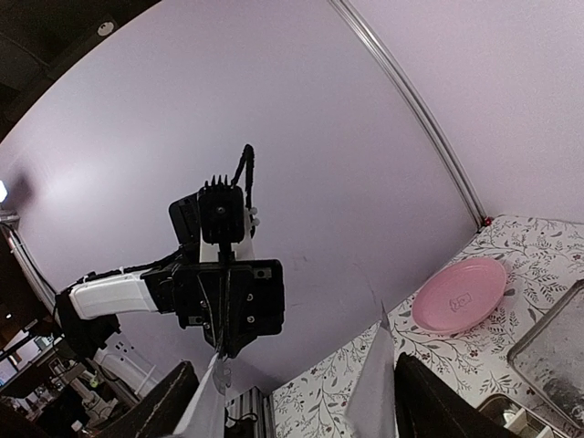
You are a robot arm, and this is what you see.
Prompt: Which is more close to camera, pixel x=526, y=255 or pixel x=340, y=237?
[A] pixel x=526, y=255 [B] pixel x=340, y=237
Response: [A]

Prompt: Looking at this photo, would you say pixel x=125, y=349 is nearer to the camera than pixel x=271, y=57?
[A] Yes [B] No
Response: [A]

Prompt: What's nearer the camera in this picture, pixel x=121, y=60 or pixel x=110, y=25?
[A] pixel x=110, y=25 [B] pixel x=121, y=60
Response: [B]

